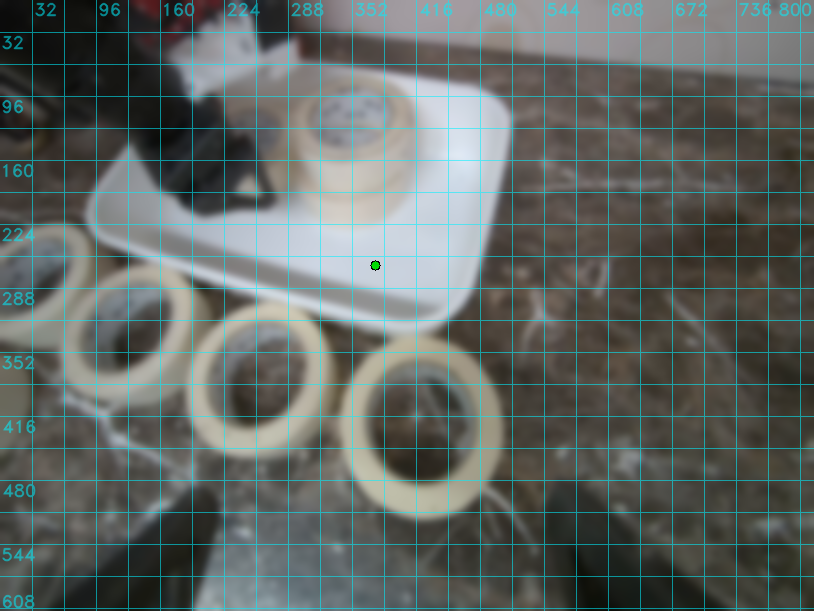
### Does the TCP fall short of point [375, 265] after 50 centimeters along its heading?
no

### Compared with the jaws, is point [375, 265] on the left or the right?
Confirmed: left.

